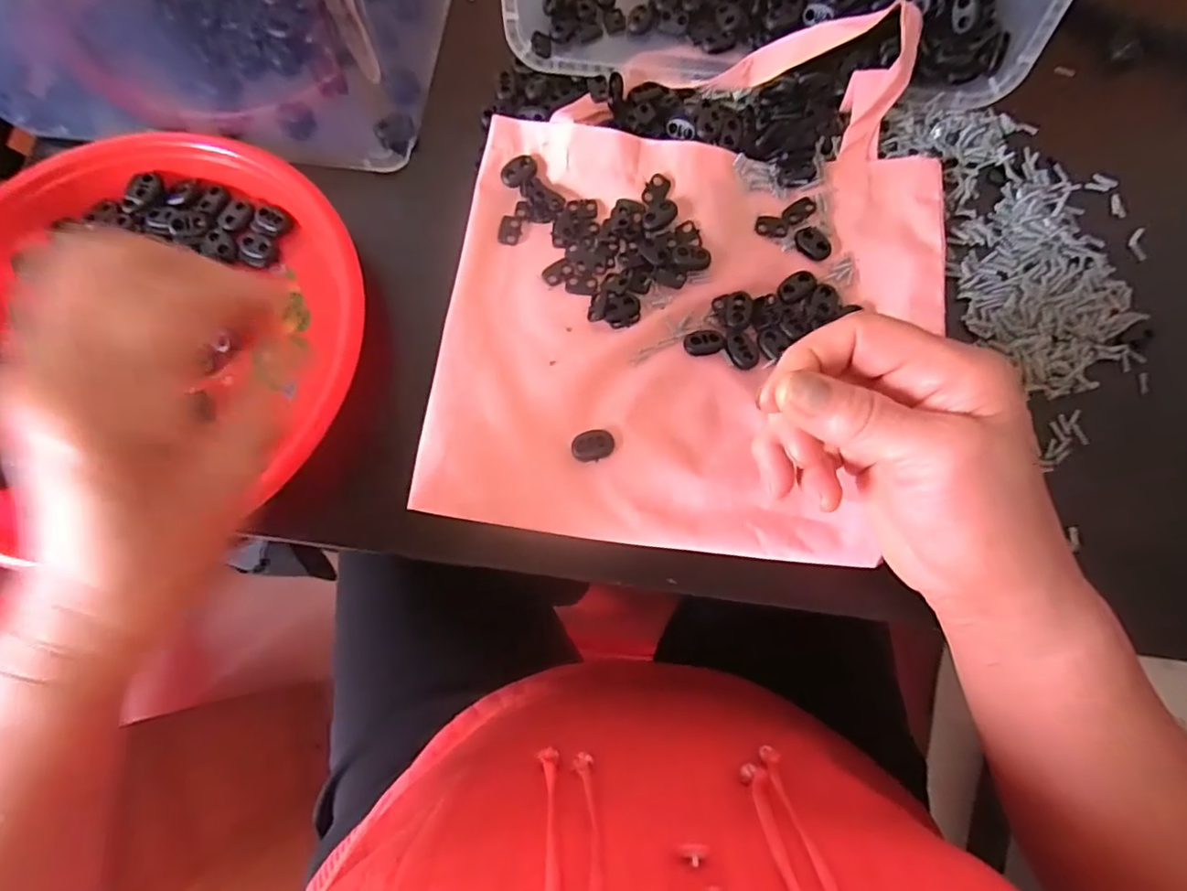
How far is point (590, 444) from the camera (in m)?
0.314
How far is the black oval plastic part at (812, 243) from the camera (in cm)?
35.0
